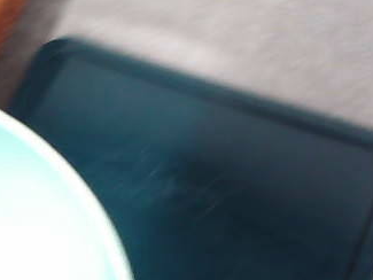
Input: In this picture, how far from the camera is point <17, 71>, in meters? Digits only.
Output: 0.389
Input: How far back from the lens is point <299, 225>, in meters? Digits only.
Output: 0.326
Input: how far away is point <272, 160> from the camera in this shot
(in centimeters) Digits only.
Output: 34.3
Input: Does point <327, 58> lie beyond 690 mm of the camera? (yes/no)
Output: no
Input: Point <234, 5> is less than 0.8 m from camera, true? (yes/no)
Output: yes
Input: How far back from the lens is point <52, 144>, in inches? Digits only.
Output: 14.4
